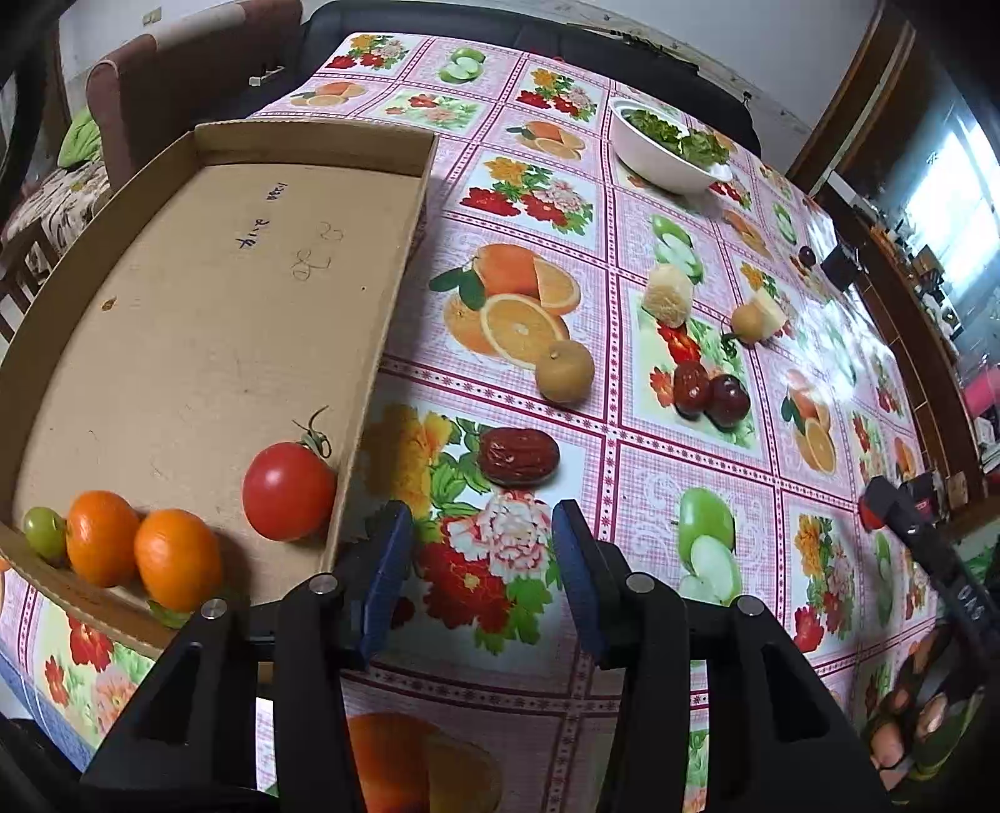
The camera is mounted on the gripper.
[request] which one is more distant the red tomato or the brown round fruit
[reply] brown round fruit
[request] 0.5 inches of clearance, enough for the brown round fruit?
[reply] No
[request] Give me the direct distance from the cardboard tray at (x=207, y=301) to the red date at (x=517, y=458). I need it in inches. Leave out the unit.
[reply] 6.6
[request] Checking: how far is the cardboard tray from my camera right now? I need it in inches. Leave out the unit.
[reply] 6.0
